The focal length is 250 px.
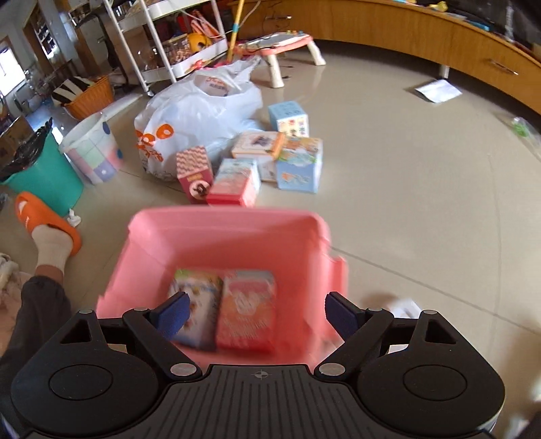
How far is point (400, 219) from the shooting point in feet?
1.46

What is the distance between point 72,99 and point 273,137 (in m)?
1.34

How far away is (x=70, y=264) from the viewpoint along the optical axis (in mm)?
557

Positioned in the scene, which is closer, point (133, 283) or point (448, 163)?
point (133, 283)

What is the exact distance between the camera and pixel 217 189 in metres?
0.48

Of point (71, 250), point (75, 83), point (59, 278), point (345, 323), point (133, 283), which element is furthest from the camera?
point (75, 83)

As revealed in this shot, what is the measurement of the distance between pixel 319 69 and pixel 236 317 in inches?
38.95

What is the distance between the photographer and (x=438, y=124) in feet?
1.91

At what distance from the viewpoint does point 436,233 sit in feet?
1.35

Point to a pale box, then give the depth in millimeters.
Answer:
[200, 304], 356 millimeters

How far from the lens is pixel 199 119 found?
1.542 feet

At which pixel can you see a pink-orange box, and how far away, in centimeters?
(247,309), 34.1 centimeters

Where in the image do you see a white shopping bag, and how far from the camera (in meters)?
(200, 115), 0.467 meters

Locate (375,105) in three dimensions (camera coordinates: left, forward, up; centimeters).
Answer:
(-37.2, 66.4, 41.1)

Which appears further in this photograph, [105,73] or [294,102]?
[105,73]

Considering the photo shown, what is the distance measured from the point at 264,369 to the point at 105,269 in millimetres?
590

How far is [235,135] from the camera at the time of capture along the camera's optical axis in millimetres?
549

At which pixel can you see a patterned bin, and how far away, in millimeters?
[93, 149], 594 millimeters

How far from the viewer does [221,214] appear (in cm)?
31.3

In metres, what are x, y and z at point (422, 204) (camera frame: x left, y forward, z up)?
(-0.349, 0.453, 0.065)

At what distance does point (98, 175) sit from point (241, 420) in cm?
82.4

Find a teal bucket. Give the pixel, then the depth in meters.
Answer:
[44, 176], 0.537 meters
